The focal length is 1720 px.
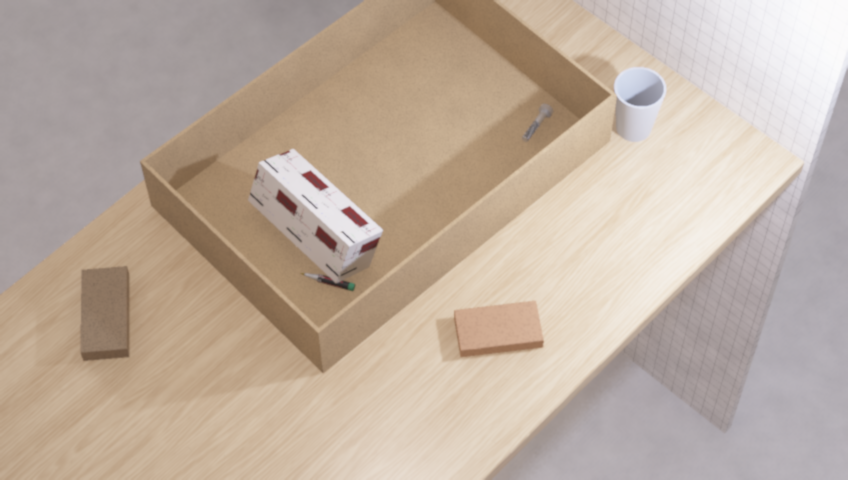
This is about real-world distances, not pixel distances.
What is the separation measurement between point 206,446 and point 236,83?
1.669m

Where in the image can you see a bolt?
(537,122)

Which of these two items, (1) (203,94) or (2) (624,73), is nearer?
(2) (624,73)

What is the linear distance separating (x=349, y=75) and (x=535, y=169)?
0.390 m

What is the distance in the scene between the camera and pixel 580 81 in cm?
265.2

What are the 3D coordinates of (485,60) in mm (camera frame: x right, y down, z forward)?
(100, -290, 2789)

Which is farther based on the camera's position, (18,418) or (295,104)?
(295,104)

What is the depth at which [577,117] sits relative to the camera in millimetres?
2727

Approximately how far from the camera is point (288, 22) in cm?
405.5

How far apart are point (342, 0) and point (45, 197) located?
0.850 metres

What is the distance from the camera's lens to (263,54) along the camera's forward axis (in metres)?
4.005

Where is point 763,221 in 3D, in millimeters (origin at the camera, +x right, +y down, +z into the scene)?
(566, -31, 2873)

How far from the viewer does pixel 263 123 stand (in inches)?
106.91

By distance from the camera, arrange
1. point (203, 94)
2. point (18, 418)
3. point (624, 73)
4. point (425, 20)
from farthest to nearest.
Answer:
point (203, 94) > point (425, 20) > point (624, 73) > point (18, 418)

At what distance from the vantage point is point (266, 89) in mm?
2658

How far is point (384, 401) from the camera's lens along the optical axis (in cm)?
246.3

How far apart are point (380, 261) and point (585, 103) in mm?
411

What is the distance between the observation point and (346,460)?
241.4cm
